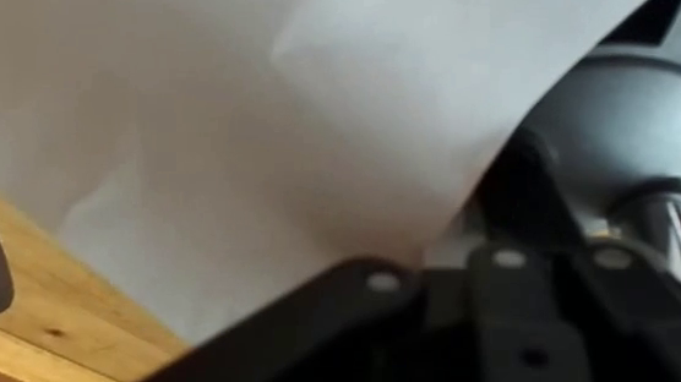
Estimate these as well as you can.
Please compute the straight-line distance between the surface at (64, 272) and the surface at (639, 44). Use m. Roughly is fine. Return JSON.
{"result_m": 0.27}

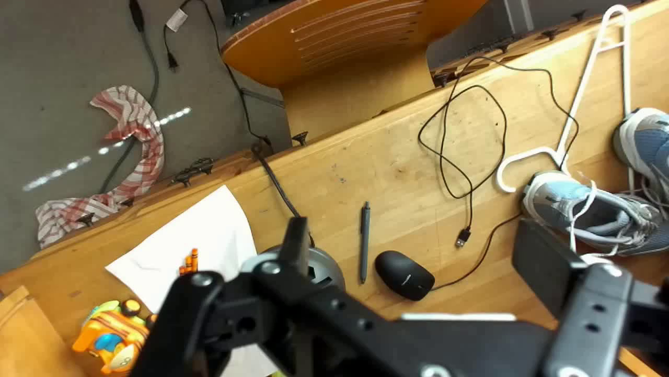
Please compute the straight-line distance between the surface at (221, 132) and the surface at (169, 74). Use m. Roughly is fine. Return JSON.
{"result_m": 0.24}

